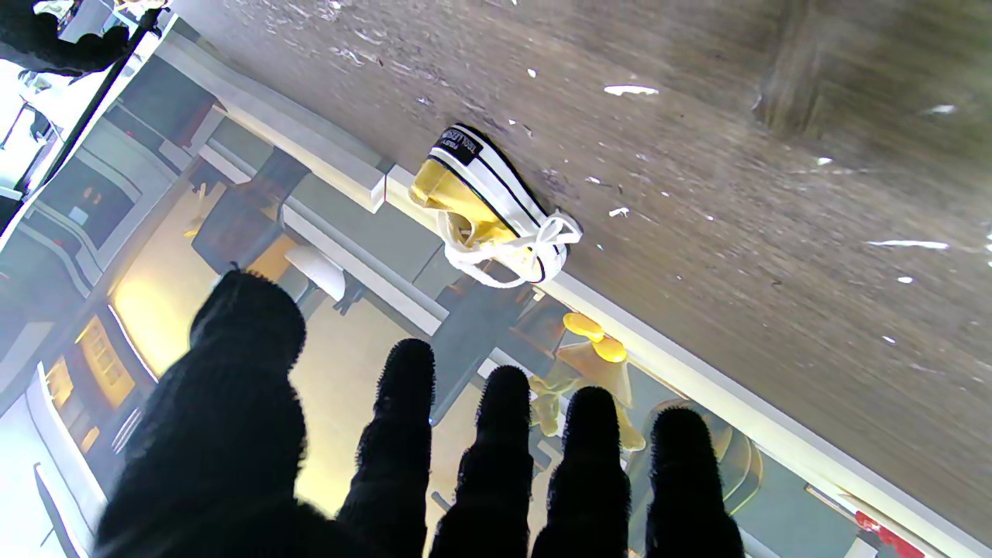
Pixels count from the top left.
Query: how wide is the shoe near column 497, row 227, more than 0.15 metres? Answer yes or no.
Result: no
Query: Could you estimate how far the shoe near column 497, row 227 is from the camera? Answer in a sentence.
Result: The shoe near column 497, row 227 has a depth from the camera of 0.362 metres.
